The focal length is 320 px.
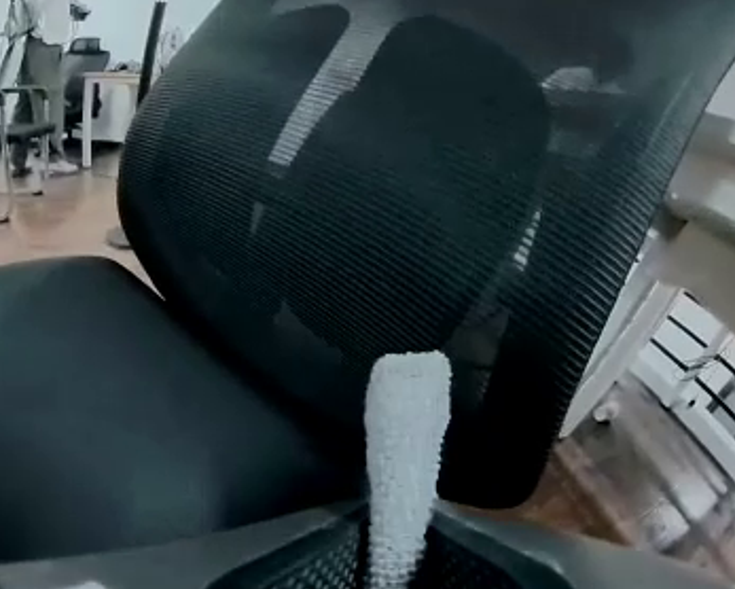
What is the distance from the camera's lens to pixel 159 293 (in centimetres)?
32.2

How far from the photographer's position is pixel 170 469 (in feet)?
0.529

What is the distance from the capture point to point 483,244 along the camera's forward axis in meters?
0.164

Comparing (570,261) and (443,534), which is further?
(570,261)

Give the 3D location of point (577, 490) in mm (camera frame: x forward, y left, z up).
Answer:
(708, -610, -563)

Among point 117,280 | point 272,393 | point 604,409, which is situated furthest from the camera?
point 604,409

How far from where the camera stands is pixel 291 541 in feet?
0.200

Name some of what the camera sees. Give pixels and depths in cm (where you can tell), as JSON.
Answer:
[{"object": "cloth", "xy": [403, 439], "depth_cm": 8.4}, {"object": "dark mesh backrest", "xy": [450, 126]}]

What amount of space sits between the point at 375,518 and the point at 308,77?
0.890 ft

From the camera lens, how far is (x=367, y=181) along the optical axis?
0.196 m

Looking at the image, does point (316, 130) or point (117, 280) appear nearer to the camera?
point (316, 130)

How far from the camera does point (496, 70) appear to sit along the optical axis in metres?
0.170

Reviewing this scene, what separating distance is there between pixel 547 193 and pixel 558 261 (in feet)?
0.123

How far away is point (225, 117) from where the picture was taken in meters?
0.246

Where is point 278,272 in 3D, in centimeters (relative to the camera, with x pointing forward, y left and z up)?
(23.0, 6.4, 1.7)

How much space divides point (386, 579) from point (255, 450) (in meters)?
0.156

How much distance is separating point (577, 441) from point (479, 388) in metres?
1.090

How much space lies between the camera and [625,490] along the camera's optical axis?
28.81 inches
